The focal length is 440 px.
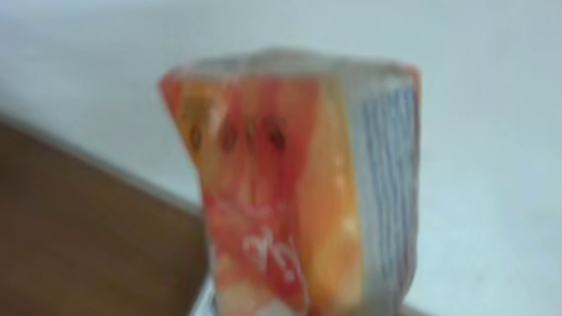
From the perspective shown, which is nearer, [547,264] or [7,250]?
[547,264]

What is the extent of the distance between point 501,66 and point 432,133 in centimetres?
6.3

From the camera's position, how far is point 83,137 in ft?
1.587

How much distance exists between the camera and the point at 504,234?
31.3cm

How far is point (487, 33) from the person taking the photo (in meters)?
0.231

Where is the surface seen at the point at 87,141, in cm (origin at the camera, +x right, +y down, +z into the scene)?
(-20.1, -1.7, 48.7)

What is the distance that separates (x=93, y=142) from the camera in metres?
0.483

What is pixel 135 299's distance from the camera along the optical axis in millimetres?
407

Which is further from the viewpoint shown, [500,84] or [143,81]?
[143,81]

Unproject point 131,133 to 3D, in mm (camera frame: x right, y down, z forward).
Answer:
(-141, -23, 441)

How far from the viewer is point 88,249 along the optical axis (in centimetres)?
43.3

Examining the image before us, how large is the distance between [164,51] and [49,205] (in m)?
0.219

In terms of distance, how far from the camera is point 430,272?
38.2cm

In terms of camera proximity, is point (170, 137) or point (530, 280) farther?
point (170, 137)

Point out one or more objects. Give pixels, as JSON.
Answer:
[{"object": "orange packet", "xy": [296, 201]}]

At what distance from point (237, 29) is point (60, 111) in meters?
0.255

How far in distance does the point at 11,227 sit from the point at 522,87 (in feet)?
1.473

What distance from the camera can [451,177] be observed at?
301 mm
